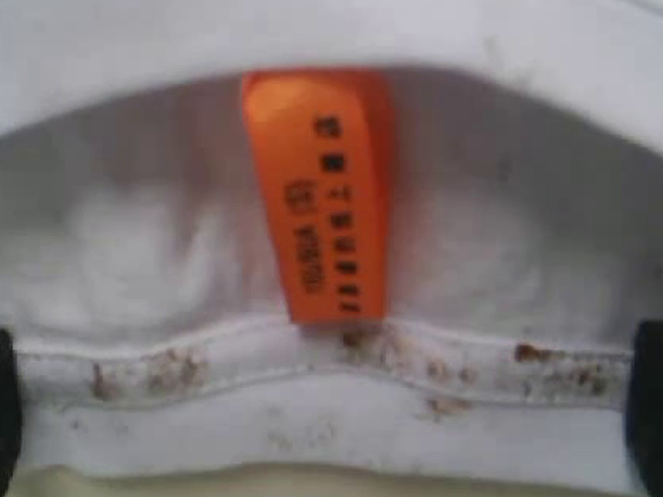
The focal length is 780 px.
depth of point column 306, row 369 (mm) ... 126
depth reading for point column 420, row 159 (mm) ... 109
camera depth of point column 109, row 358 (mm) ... 122
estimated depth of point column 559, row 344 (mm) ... 122
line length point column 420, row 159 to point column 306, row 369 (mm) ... 39
